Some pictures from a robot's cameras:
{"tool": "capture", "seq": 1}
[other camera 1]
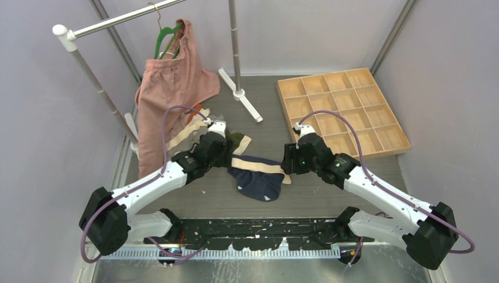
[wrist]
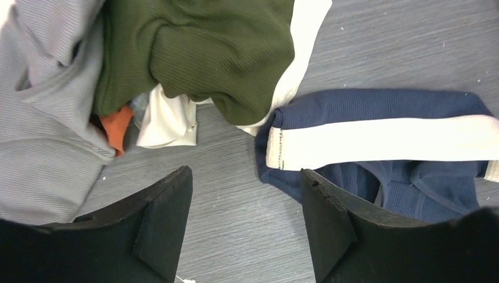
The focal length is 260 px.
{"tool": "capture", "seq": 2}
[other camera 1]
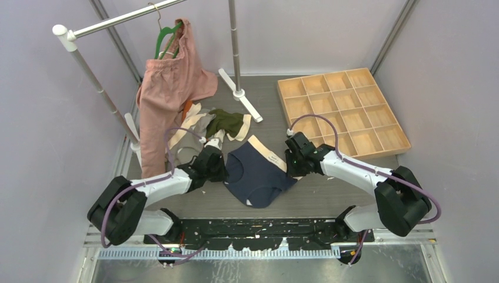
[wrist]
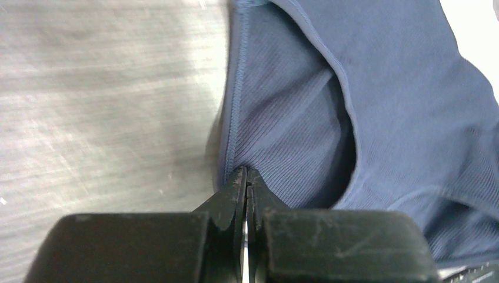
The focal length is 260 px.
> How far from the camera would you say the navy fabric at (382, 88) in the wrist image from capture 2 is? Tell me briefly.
I'd estimate 172 mm.
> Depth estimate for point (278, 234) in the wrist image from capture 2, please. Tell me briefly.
Around 33 mm.
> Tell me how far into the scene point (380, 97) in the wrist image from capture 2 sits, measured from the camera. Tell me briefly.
I'd say 173 mm.
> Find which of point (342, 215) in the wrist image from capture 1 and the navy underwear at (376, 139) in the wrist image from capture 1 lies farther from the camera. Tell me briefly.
The navy underwear at (376, 139) in the wrist image from capture 1 is farther.
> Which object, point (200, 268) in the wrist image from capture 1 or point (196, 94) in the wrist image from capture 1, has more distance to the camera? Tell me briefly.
Point (200, 268) in the wrist image from capture 1 is further away.
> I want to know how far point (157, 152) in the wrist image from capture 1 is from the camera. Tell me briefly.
Around 234 mm.
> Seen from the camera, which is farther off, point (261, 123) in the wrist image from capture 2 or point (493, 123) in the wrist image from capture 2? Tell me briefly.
Point (493, 123) in the wrist image from capture 2 is more distant.
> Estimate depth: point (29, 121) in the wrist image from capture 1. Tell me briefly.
Its depth is about 191 mm.
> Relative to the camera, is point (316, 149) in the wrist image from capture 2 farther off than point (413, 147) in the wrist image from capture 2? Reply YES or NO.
NO
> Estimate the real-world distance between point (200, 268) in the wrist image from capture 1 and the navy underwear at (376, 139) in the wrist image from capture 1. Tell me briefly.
approx 203 mm
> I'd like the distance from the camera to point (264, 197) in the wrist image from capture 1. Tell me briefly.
Depth: 243 mm.
